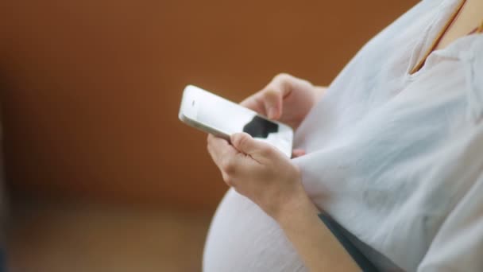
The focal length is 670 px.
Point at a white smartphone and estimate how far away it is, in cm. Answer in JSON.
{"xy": [231, 119], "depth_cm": 65.4}
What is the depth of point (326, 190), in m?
0.56
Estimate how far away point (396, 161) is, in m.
0.52
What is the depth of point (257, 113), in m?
0.69
